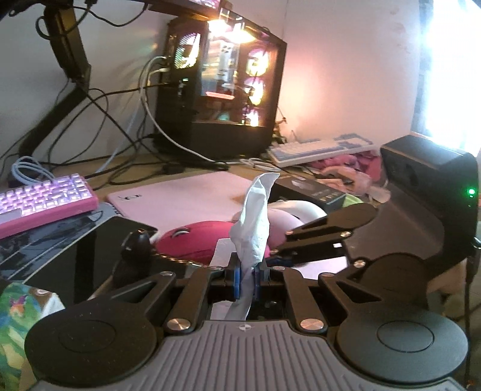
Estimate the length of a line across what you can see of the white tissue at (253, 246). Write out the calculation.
True size ≈ 1.8 cm
Endpoints: (233, 243), (265, 248)
Size in pixels = √((265 - 233)² + (248 - 243)²) = 32 px
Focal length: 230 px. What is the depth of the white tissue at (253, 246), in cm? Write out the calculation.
Depth = focal length · true size / size in pixels = 230 · 1.8 / 32 = 12.9 cm
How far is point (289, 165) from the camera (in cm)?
65.2
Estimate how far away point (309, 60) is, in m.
0.819
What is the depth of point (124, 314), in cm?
5.9
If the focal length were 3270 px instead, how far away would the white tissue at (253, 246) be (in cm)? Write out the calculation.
Depth = focal length · true size / size in pixels = 3270 · 1.8 / 32 = 183.9 cm
